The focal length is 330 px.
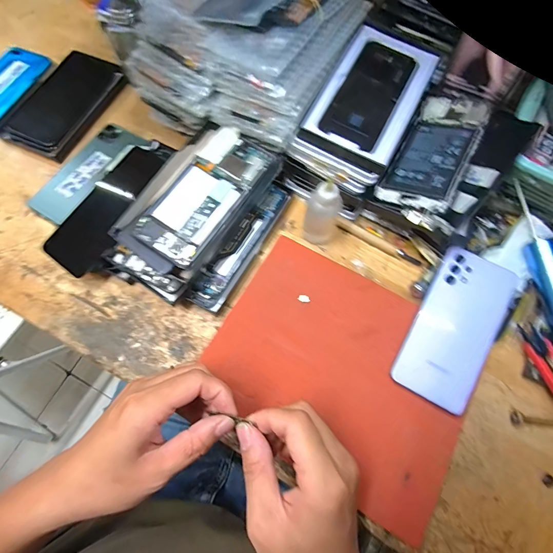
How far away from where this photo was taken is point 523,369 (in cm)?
33.5

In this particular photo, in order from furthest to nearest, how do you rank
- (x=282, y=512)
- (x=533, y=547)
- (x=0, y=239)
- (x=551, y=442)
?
1. (x=0, y=239)
2. (x=551, y=442)
3. (x=533, y=547)
4. (x=282, y=512)

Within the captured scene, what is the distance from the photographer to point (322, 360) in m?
0.340

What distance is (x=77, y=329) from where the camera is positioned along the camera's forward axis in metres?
0.359

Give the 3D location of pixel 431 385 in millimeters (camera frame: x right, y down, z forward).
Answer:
(150, 106, 322)

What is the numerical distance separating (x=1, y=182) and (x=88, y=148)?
0.116 m

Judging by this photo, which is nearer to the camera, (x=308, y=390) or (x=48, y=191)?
(x=308, y=390)

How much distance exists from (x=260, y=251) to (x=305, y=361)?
0.134 meters

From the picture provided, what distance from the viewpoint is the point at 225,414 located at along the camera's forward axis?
0.255 metres

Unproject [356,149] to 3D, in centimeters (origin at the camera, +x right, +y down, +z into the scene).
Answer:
(8.2, -13.1, 34.1)

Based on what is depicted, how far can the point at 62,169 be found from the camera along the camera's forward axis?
0.426m

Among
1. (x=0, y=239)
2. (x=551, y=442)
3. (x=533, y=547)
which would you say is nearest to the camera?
(x=533, y=547)

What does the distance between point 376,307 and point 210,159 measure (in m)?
0.239

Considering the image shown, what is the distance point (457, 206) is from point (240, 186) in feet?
0.715

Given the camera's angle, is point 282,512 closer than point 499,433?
Yes

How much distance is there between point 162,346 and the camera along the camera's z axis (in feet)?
1.156

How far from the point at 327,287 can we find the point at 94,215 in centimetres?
27.0

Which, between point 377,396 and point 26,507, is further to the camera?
point 377,396

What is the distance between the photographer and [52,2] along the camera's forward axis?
533 mm

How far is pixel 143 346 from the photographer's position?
1.155ft

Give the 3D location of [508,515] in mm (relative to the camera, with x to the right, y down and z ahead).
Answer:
(207, 213, 295)

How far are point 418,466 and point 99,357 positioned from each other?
331 millimetres

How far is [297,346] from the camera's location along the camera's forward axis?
0.347 m
